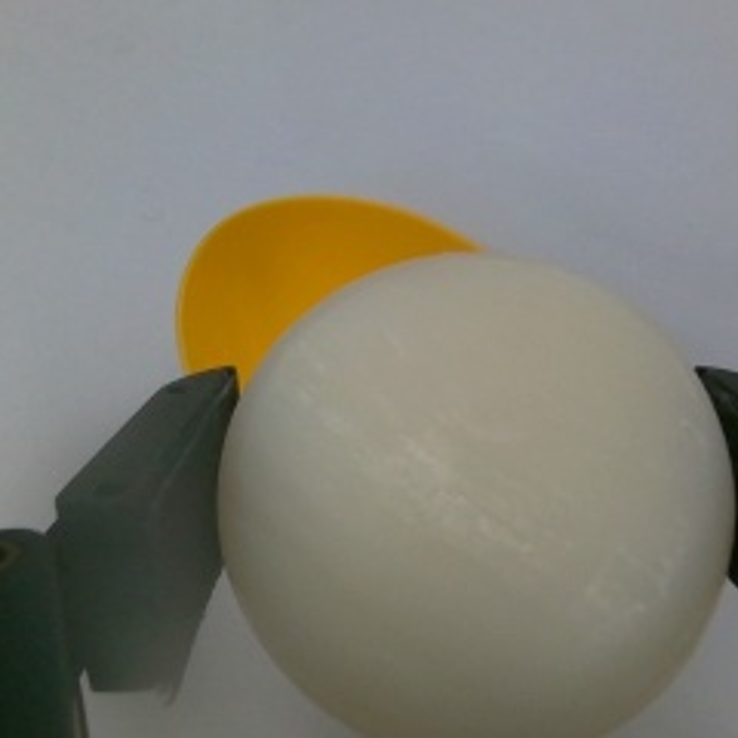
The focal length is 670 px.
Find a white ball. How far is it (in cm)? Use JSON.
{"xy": [475, 472], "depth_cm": 7.2}
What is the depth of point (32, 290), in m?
0.23
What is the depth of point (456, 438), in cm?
7.4
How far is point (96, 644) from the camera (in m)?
0.07
